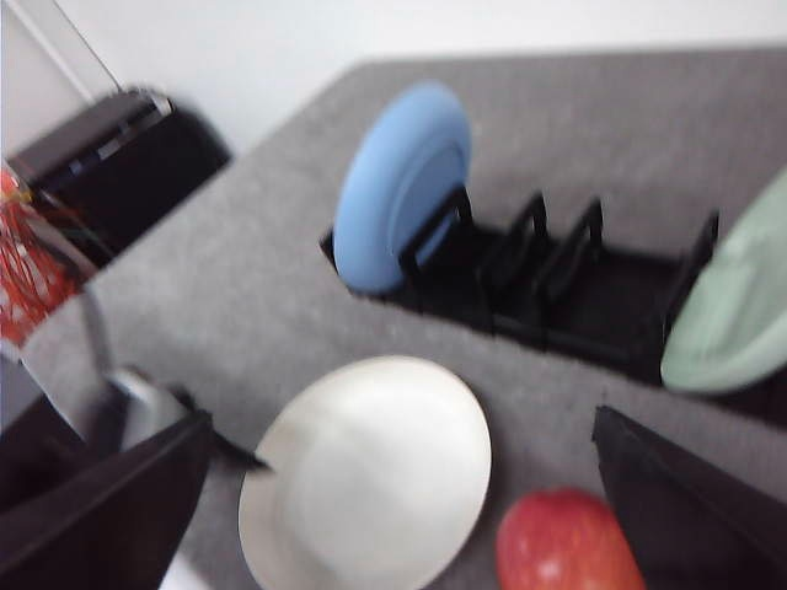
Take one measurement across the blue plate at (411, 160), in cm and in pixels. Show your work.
Real span: about 18.0 cm
Opposite edges: (340, 275), (455, 97)
Apparent span = sqrt((455 - 340)^2 + (275 - 97)^2) = 212 px
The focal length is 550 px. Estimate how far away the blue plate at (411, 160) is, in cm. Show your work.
Depth = focal length * real span / apparent span = 550 * 18.0 / 212 = 46.7 cm
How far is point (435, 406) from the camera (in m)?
0.442
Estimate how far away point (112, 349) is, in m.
0.691
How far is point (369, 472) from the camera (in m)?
0.436
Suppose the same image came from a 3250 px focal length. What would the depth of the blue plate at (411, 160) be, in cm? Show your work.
Depth = focal length * real span / apparent span = 3250 * 18.0 / 212 = 275.9 cm
